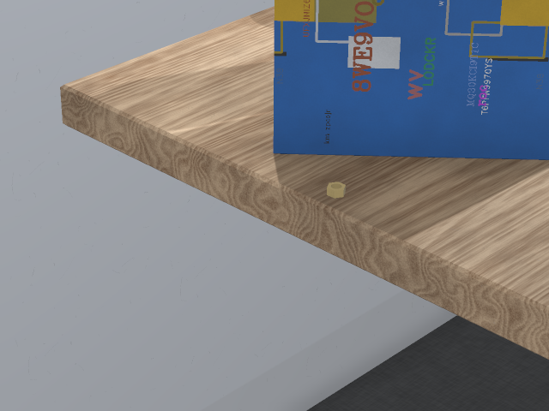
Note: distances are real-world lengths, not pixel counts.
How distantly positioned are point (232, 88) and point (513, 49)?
0.666ft

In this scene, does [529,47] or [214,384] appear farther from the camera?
[214,384]

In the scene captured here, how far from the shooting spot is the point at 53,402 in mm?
1456

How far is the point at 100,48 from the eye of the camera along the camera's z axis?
4.391 feet

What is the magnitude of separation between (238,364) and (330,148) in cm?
81.2

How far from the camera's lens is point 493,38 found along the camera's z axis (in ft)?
2.755

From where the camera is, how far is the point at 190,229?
151.6 cm

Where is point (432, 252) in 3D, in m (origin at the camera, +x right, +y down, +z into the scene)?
(0.083, 0.025, 0.782)

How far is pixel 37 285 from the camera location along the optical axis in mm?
1384

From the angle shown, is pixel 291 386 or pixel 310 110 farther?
pixel 291 386

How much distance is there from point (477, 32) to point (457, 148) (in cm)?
7.4

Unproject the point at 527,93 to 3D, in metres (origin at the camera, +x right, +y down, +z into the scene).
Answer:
(0.146, -0.065, 0.855)

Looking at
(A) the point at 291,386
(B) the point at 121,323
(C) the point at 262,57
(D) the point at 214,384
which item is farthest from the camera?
(A) the point at 291,386

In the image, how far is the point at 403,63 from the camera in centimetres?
84.9

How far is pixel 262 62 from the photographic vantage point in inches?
39.39

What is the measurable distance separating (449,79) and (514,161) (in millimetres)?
66

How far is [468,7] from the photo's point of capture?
83.1cm
